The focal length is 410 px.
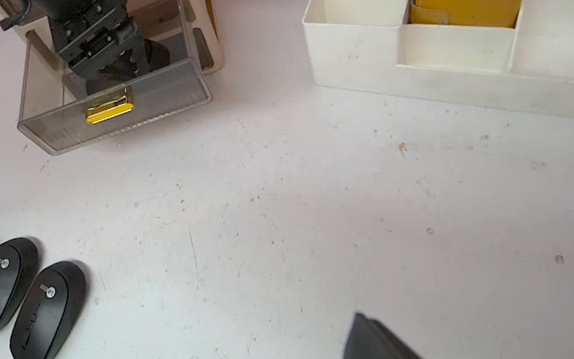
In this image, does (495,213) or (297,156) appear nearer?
(495,213)

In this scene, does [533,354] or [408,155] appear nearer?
[533,354]

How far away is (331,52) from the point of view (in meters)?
0.444

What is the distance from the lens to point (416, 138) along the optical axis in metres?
0.453

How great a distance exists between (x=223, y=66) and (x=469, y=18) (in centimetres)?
26.1

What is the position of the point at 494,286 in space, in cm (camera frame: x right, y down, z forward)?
(14.5, 7.0, 39.1)

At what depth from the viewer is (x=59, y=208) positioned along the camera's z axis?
1.525 feet

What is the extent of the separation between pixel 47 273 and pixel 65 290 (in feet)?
0.096

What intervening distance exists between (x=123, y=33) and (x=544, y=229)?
0.366m

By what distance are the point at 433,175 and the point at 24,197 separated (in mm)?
459

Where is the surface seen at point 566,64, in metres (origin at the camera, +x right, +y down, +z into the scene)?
(0.235, -0.101, 0.449)

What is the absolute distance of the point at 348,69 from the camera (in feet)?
1.510

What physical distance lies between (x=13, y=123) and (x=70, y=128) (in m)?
0.249

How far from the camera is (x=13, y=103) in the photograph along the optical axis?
560 millimetres

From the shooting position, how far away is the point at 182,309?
1.315ft

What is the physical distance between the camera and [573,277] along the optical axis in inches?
15.34

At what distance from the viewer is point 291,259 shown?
1.353 ft

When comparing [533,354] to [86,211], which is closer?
[533,354]

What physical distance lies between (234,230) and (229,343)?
95 mm

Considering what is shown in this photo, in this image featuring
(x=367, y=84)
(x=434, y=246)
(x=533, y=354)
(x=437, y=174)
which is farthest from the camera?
(x=367, y=84)

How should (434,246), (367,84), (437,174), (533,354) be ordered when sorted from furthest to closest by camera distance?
1. (367,84)
2. (437,174)
3. (434,246)
4. (533,354)

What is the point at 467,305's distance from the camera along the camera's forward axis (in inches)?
15.22

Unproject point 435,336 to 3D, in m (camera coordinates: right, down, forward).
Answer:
(0.101, 0.104, 0.378)
